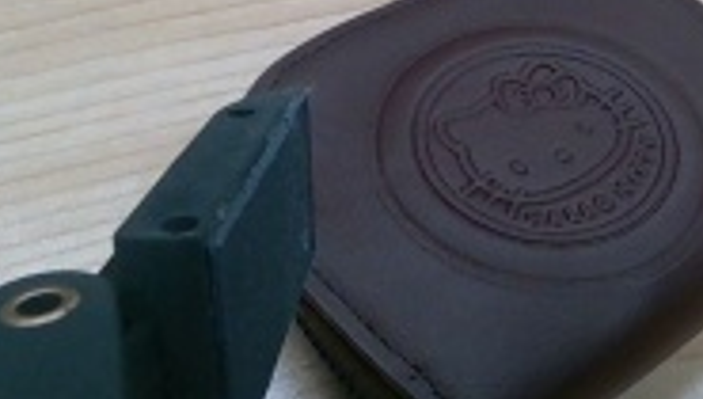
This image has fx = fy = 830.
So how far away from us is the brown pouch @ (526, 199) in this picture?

14.0 centimeters

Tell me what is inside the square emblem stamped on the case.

The emblem is round, not square, and it contains a cartoon cat's face with a bow.

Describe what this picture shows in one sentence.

A dark gripper jaw reaches in beside a dark brown, leather-like case embossed with a round cartoon cat emblem, resting on a light wood-grain surface.

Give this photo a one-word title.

Pouch

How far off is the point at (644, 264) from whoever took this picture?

13.3 centimeters

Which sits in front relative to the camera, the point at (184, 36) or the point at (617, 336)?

The point at (617, 336)

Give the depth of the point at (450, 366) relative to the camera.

12.6 centimeters

